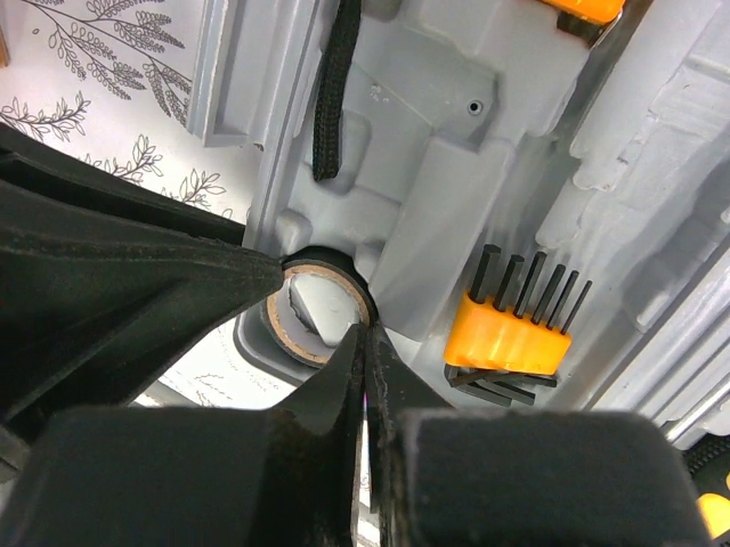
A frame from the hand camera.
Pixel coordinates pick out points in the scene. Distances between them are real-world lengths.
Quick check: how far is pixel x=168, y=54 from pixel x=335, y=125? My estimate is 6.7 cm.
Depth estimate for pixel x=507, y=197, please. Somewhere near 12.6 cm.
Tell me the distance from the viewpoint to pixel x=619, y=231. The camera is 12.5 cm from pixel x=619, y=231.
Is pixel x=168, y=54 nearer to the point the photo was taken from than pixel x=495, y=180? (Y/N) N
How much further away from here is pixel x=468, y=311 than pixel x=437, y=33? Around 3.2 cm deeper.
distance from camera to pixel x=335, y=125? It's roughly 12.7 cm from the lens.
What's the distance between pixel x=619, y=231 and pixel x=495, y=180? approx 3.9 cm
